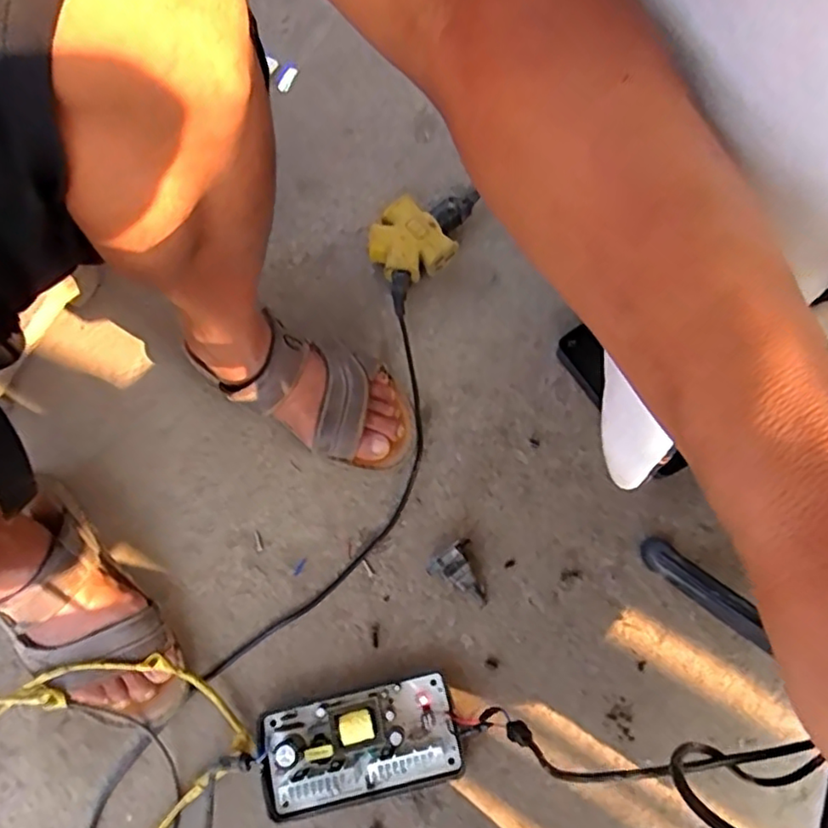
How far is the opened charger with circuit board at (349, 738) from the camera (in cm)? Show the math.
Endpoints: (262, 775), (457, 726)
Physical span ≈ 17.8 cm
Span in pixels = √((457 - 262)² + (775 - 726)²) = 201 px
Focal length ≈ 610 px
Distance = focal length × physical span / span in pixels = 610 × 17.8 / 201 = 54.0 cm
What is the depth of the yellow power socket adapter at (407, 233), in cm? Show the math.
Endpoints: (387, 206), (442, 267)
Physical span ≈ 9.0 cm
Span in pixels = √((442 - 387)² + (267 - 206)²) = 82 px
Distance = focal length × physical span / span in pixels = 610 × 9.0 / 82 = 67.0 cm
